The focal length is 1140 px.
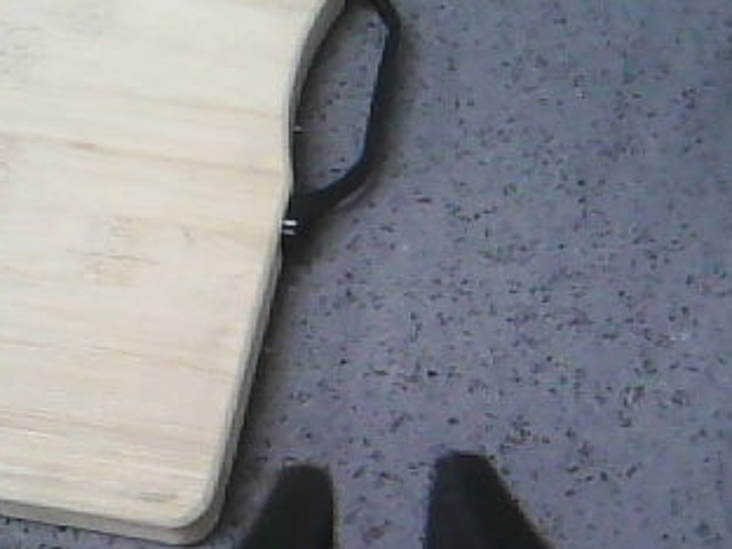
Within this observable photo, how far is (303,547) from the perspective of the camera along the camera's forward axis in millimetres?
95

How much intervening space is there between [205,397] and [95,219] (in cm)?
6.2

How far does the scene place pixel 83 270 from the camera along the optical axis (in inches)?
11.97

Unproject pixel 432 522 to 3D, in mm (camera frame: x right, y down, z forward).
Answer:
(6, 22, 104)

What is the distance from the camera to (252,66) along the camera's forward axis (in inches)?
13.23

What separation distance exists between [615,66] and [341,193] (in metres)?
0.10

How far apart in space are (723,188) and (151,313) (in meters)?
0.17

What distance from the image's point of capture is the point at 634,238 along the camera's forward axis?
0.33 meters

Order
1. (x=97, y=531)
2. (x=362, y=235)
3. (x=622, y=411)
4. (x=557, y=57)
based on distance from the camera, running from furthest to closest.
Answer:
(x=557, y=57) > (x=362, y=235) > (x=622, y=411) > (x=97, y=531)

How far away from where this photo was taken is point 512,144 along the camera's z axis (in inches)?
13.57

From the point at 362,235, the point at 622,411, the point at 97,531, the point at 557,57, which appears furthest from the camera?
the point at 557,57

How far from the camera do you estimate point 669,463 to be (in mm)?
297

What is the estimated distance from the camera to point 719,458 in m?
0.30

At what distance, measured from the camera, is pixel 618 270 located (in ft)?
1.06

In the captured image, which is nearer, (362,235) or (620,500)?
(620,500)

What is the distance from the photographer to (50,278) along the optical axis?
0.995 ft

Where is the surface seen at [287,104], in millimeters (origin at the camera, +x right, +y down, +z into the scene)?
(-23, -49, 331)

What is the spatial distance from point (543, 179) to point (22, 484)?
0.545ft

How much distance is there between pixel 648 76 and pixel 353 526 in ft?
0.56

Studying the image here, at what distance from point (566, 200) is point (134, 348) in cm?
13.1

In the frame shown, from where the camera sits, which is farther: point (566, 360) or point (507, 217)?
point (507, 217)

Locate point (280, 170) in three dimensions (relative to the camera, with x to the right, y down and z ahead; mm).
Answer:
(-24, -29, 319)

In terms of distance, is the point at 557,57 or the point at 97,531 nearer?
the point at 97,531
